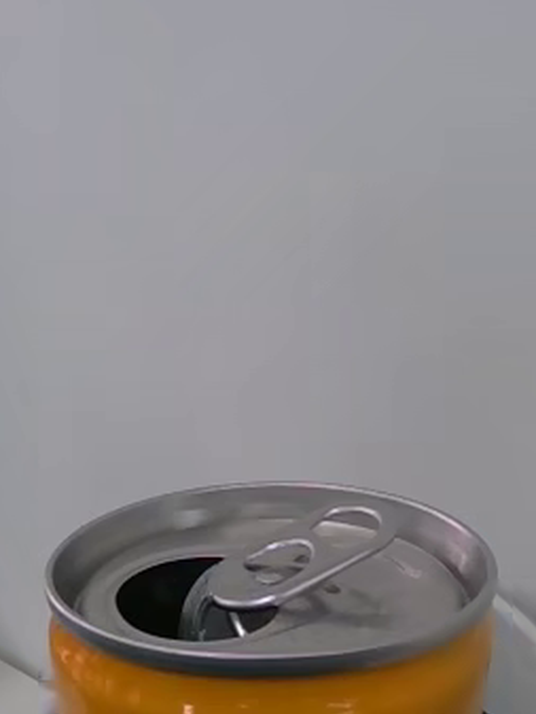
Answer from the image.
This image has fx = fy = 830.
**Question:** please estimate depth for pixel (109, 405)
Use cm. Reply in plain English.
**Answer:** Around 48.8 centimeters.

**Question:** please estimate depth for pixel (206, 412)
Use cm. Reply in plain English.
**Answer:** Around 43.2 centimeters.

**Question:** please estimate depth for pixel (208, 51)
Use cm. Reply in plain English.
**Answer:** Around 35.8 centimeters.

**Question:** please estimate depth for pixel (312, 64)
Use cm. Reply in plain English.
**Answer:** Around 32.8 centimeters.

**Question:** please estimate depth for pixel (369, 329)
Use cm. Reply in plain English.
**Answer:** Around 34.8 centimeters.

